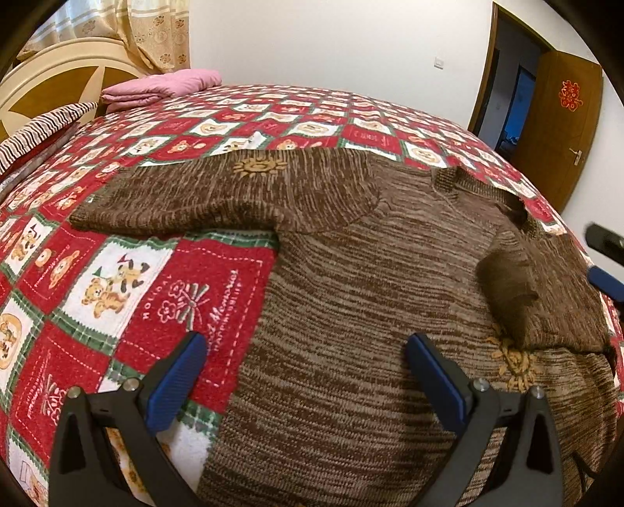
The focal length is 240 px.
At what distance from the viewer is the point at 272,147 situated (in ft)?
0.953

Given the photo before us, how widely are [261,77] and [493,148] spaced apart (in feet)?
12.224

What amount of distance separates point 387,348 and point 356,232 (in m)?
0.084

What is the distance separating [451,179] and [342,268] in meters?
0.218

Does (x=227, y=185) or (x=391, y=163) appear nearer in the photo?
(x=227, y=185)

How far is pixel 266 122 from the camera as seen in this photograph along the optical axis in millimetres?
383

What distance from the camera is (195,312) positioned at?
0.389 feet

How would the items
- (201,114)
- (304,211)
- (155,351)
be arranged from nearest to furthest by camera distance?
1. (155,351)
2. (304,211)
3. (201,114)

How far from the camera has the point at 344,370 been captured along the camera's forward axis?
101mm

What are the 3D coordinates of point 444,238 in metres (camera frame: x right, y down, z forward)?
(0.117, -0.025, 0.177)

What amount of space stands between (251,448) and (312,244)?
0.117 metres

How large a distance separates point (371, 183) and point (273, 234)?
0.111 m

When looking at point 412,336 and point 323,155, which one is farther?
point 323,155

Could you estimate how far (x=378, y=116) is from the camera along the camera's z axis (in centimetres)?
50.9

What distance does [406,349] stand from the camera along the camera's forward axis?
0.352 feet

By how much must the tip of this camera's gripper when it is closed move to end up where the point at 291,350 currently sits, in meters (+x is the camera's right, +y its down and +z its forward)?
(-0.006, 0.003, -0.025)

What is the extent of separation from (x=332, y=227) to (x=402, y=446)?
13.8 cm

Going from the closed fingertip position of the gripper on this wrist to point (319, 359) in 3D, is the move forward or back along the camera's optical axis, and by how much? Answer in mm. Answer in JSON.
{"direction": "back", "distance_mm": 27}

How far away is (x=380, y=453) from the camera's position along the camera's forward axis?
0.245ft

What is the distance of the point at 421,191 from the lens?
0.230m

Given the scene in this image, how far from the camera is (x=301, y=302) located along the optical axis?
12.3cm

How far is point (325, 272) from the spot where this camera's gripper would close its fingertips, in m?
0.035

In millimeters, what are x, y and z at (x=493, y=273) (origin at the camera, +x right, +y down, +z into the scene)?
(139, 5, 138)

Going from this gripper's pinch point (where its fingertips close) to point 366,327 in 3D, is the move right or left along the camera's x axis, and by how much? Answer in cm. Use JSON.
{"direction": "right", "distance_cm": 3.1}

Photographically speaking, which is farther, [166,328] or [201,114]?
[201,114]

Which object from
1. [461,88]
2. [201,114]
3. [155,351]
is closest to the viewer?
[155,351]

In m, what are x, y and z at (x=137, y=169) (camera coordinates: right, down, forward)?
(-0.220, -0.128, 0.238)
